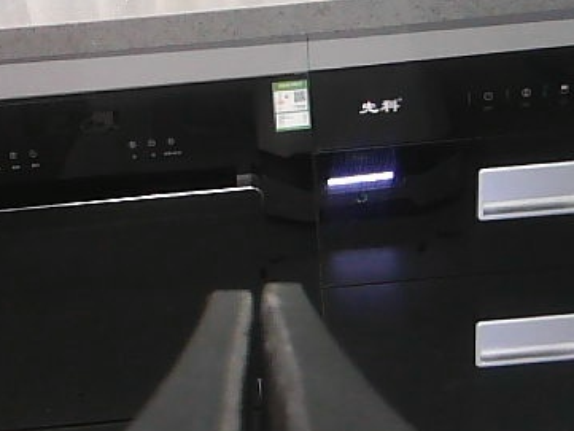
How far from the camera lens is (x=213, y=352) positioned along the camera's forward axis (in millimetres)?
92

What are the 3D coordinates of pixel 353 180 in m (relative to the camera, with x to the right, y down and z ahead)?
(0.086, -0.045, 1.034)

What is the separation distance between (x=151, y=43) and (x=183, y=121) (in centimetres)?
11.0

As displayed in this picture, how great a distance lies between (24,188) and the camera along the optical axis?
994 mm

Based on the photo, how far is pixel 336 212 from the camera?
104.8 cm

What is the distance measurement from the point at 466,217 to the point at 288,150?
25.6 centimetres

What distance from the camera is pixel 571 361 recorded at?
3.952 feet

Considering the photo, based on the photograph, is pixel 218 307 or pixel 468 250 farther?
pixel 468 250

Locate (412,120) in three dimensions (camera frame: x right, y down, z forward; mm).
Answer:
(158, -120, 997)

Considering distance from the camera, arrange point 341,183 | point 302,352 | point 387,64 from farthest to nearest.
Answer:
point 341,183
point 387,64
point 302,352

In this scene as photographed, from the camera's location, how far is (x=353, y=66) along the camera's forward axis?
3.138 ft

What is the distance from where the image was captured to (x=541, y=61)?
98.4 cm

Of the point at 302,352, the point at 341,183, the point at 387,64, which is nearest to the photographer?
the point at 302,352

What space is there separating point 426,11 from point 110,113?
0.401 m

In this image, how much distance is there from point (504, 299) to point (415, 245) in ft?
0.519

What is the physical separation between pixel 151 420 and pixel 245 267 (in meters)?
1.003

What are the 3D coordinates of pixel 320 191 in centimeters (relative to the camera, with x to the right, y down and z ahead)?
(4.3, -3.1, 103.4)

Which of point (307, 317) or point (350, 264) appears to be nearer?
point (307, 317)

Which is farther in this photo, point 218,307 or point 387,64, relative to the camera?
point 387,64

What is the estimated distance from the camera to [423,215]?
106.1cm

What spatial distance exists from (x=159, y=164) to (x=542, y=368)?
639 mm

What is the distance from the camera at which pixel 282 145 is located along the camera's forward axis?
1000 millimetres

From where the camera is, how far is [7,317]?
1.077m
